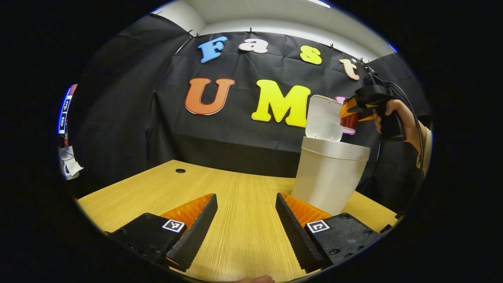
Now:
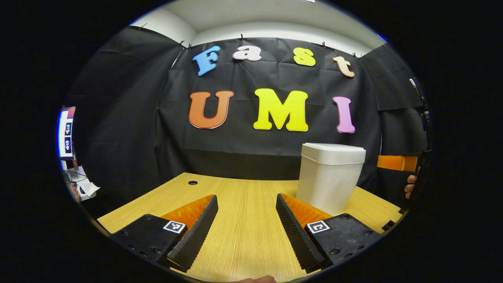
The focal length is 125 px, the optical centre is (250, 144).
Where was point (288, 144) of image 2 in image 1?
[286, 139]
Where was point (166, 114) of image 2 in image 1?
[162, 97]
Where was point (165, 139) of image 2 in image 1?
[157, 124]
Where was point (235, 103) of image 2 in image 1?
[235, 91]
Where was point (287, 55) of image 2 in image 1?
[294, 51]
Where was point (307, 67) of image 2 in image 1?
[313, 65]
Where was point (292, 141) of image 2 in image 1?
[291, 135]
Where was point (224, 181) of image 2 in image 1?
[214, 172]
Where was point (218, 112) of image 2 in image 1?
[216, 99]
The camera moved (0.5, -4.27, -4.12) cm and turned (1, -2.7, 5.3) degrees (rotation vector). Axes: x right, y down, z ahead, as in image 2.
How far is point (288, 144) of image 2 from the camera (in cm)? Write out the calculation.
Same point in image 1: (286, 139)
Lens distortion: small
With the camera's turn undone = (286, 139) rotated by (-1, 2.7, -5.3) degrees = (292, 137)
Disparity in y = 137 - 144 = -7 px, too small to triangulate
Depth by eye ≈ 70.0 cm
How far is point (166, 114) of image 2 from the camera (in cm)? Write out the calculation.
Same point in image 1: (162, 97)
Lens distortion: too large to triangulate
Depth by eye ≈ 65.4 cm
